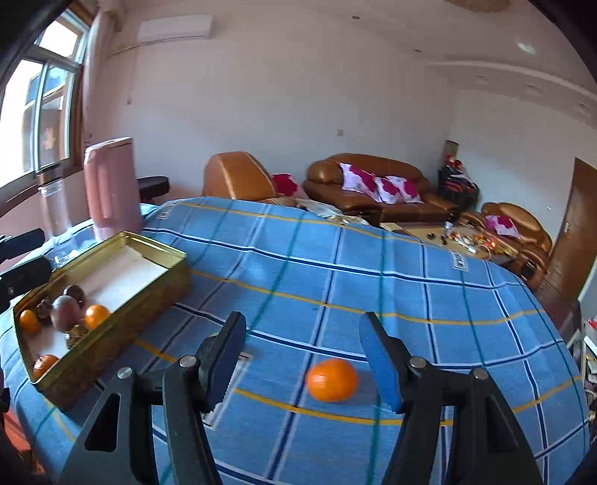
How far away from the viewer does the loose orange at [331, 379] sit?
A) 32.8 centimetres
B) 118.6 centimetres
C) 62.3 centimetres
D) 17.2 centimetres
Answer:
D
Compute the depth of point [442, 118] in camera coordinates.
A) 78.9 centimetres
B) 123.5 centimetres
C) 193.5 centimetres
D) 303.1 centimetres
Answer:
D
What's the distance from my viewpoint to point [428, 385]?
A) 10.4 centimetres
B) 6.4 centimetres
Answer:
B
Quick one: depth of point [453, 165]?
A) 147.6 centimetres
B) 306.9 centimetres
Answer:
B
